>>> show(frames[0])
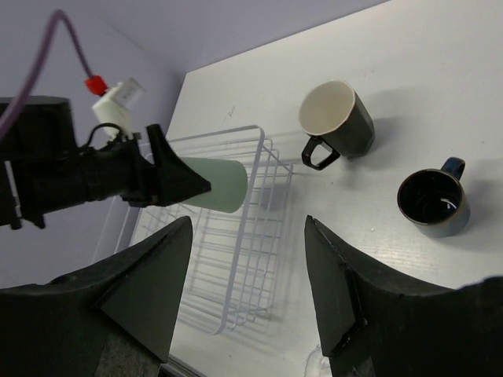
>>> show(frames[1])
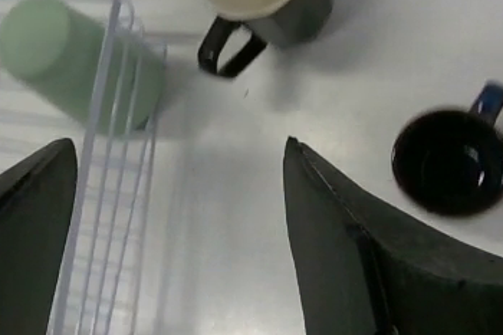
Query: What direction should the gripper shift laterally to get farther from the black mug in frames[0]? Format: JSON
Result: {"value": "left"}
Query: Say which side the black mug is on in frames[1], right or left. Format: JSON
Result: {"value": "right"}
